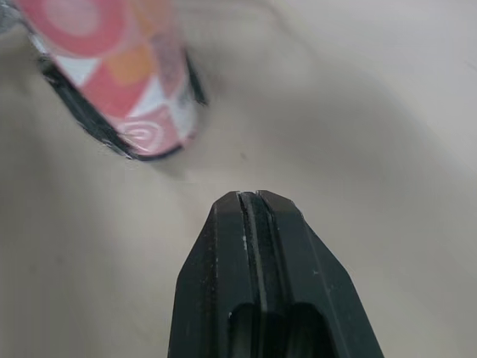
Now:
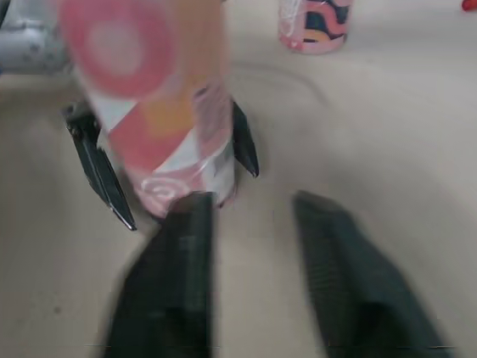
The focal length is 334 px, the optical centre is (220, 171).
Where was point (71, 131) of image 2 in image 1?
moved
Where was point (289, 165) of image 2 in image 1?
[244, 96]
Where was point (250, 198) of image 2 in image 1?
[216, 130]
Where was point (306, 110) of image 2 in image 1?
[256, 40]
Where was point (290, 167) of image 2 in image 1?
[246, 97]
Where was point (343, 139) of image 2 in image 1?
[289, 64]
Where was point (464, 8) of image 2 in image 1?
out of view
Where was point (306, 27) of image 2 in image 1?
out of view
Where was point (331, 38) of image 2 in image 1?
out of view
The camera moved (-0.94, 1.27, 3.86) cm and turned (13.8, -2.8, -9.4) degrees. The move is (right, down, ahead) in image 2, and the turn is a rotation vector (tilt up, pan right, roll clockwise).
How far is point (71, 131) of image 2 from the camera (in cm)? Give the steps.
Same point in image 1: it moved, so can't triangulate
Estimated depth ~ 19.2 cm
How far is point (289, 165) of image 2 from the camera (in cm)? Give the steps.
Same point in image 1: (244, 96)
Lens distortion: small
Corrected for the turn = (244, 96) rotated by (-13.8, 2.8, 9.4) degrees = (265, 183)
Shift in x = 265 - 289 = -24 px
Pixels from centre = 265 - 220 = 45 px
Depth = (focal length * move right - pixels from centre * move ahead) / shift = (334 * (-0.94) - 45 * 3.86) / (-24) = (-313.96 - 173.7) / (-24) = -487.66 / (-24) = 20.3 cm
